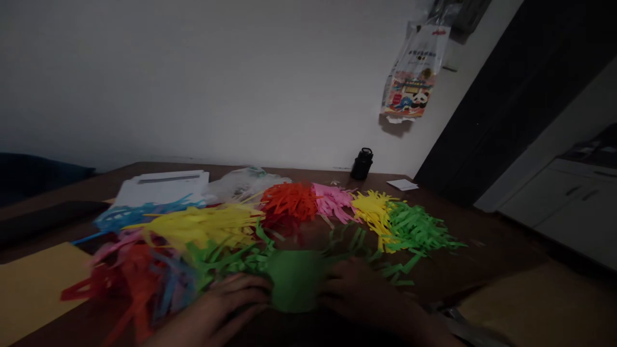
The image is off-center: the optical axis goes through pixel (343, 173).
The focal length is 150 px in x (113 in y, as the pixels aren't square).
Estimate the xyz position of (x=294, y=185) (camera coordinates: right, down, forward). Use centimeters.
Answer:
(-16.3, 5.5, 50.6)

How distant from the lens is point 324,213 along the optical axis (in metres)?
0.459

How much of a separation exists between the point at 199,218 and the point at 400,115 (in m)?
0.797

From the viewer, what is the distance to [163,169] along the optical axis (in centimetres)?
187.8

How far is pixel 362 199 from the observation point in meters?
0.578

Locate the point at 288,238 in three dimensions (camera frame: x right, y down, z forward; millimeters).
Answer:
(-132, 206, 362)

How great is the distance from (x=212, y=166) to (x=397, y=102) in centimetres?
118.2

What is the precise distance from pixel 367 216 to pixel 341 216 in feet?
0.260

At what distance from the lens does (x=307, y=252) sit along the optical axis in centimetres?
32.7

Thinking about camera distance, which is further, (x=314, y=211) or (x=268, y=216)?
(x=314, y=211)

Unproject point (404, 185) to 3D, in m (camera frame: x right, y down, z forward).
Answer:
(0.319, 0.093, 0.798)

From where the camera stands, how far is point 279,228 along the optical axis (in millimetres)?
376

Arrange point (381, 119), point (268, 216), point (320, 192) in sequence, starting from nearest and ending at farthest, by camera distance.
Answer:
point (268, 216) → point (320, 192) → point (381, 119)

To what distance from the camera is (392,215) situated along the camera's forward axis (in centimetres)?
47.8

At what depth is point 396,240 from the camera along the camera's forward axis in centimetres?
39.5

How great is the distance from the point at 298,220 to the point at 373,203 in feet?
0.861

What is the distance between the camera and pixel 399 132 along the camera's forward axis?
0.823 m

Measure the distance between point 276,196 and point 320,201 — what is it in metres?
0.132

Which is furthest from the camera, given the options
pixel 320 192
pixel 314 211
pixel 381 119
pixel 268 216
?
pixel 381 119

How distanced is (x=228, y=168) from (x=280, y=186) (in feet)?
2.166

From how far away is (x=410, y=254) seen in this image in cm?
37.3

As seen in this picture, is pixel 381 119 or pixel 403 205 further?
pixel 381 119
